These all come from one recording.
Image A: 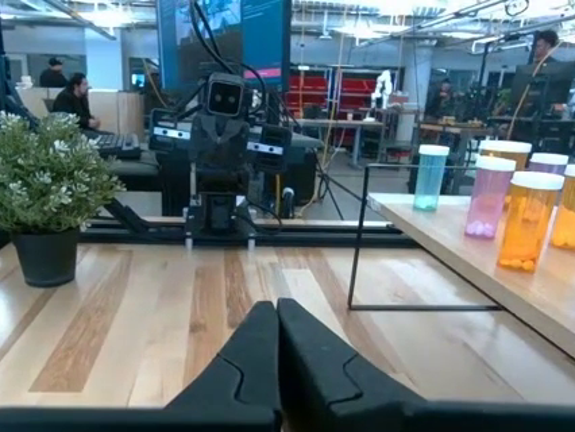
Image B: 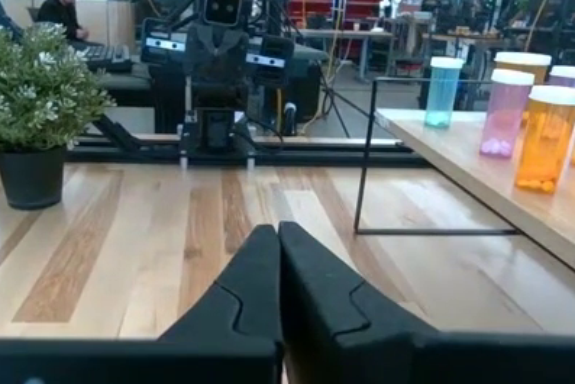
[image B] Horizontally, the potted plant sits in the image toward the left.
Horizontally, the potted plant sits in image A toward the left.
